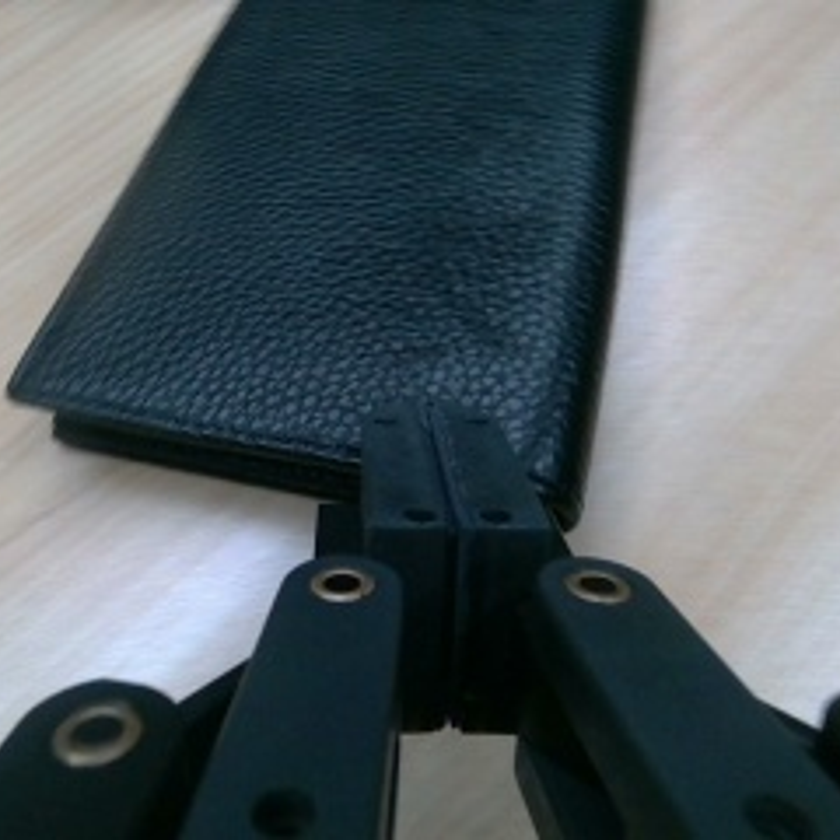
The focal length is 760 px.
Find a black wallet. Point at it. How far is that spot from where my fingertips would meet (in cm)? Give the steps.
Where the fingertips would meet: pixel (419, 464), depth ≈ 11.2 cm
Black wallet: pixel (351, 257), depth ≈ 12.9 cm
Forward = object depth - fingertip depth = 12.9 - 11.2 = 1.7 cm
Right of the fingertips ≈ -1.0 cm
Down from the fingertips ≈ -3.4 cm
Distance = √(forward² + right² + down²) = √(1.7² + (-1.0)² + (-3.4)²) = 3.9 cm
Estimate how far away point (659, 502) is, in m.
0.12
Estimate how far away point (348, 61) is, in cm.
16.9
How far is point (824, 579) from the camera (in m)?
0.11
